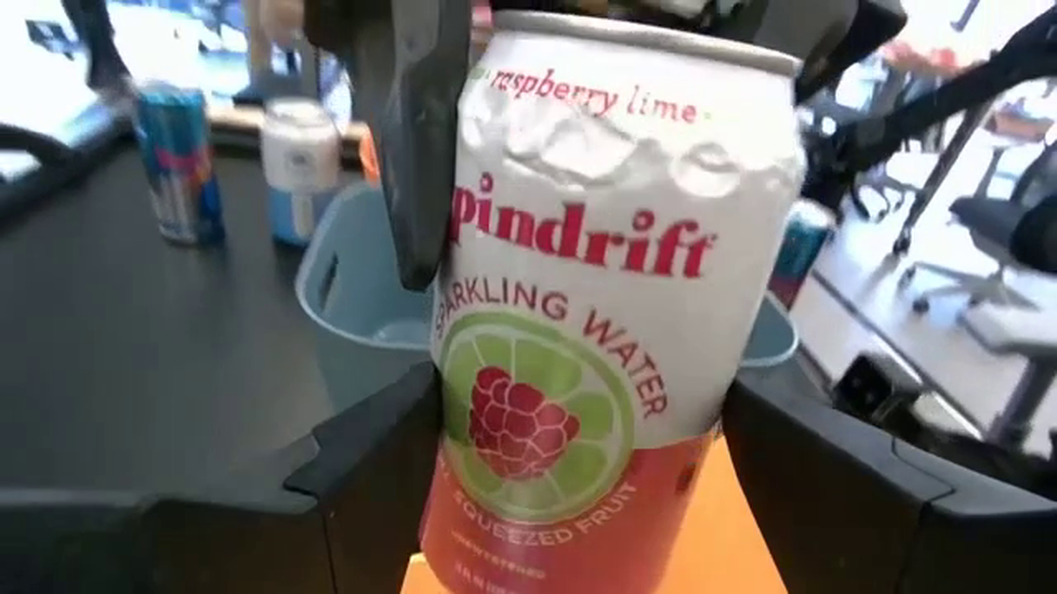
Range to the soda can at (170, 106) in cm? 42.2 cm from the camera.
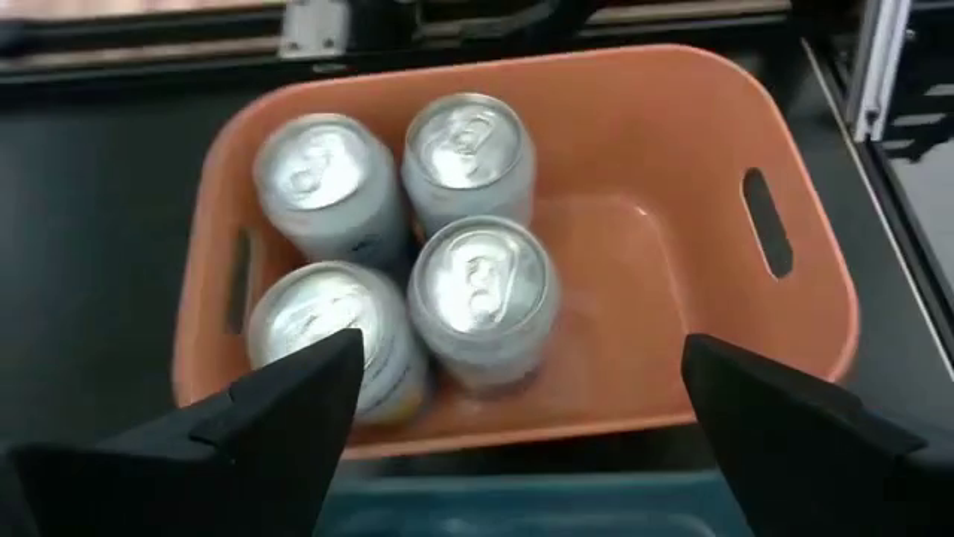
Range to the silver-white can at (485, 284) in cm? 19.9 cm from the camera.
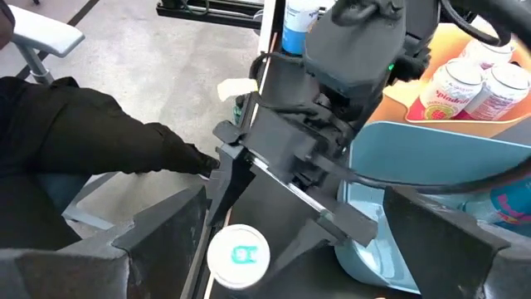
Range to the silver-white can at (452, 88) in cm? 38.6 cm from the camera.
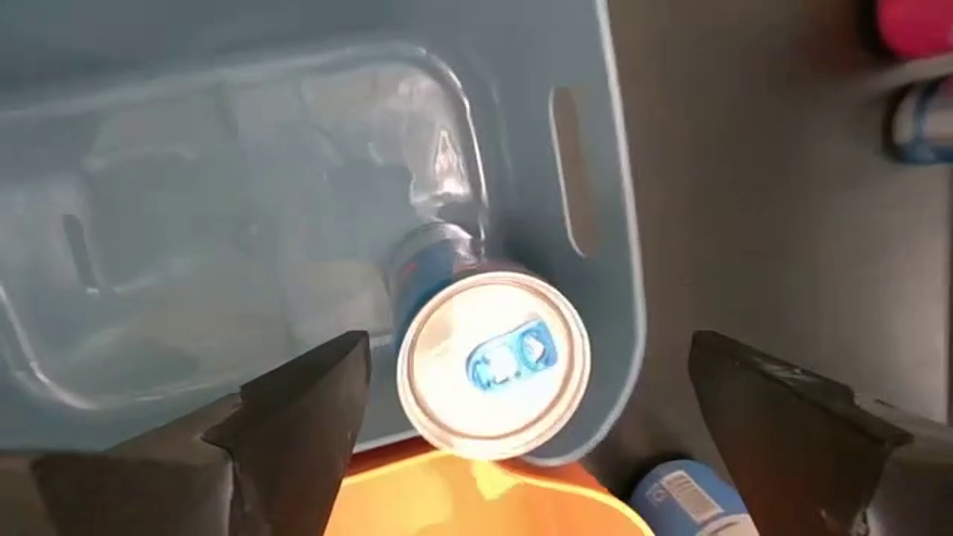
Range to the can at (492, 337) in cm? 13.1 cm from the camera.
